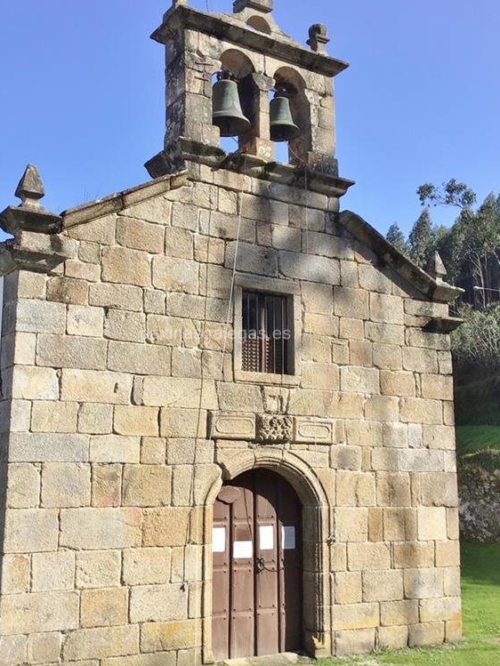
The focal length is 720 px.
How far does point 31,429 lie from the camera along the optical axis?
6.42 metres

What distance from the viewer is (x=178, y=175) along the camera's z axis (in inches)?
301

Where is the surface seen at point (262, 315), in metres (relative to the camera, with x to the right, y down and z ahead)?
(0.14, -0.20, 8.04)

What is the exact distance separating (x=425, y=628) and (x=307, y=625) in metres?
1.53

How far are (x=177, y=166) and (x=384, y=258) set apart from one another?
9.35 ft

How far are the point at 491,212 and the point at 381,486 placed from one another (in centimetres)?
2620

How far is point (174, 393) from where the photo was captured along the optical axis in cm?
724

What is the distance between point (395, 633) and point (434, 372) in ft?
10.2

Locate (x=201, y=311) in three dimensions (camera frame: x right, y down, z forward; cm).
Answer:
(-51, -23, 758)

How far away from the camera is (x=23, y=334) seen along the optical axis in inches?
255

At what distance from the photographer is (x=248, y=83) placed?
8726 millimetres

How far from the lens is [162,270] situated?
741cm

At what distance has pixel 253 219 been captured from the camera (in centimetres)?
816

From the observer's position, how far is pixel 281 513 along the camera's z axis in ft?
26.1

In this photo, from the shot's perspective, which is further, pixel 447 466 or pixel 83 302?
pixel 447 466

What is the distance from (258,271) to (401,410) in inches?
96.8

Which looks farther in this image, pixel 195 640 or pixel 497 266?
pixel 497 266

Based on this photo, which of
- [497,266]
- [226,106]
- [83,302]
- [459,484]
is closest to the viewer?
[83,302]

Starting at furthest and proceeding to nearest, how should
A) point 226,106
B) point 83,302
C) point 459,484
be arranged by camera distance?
point 459,484
point 226,106
point 83,302

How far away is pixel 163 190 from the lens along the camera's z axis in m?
7.55

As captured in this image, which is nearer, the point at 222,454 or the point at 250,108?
the point at 222,454

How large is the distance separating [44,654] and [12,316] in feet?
9.83

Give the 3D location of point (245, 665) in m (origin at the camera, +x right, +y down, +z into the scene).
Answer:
(-0.04, 3.35, 7.24)
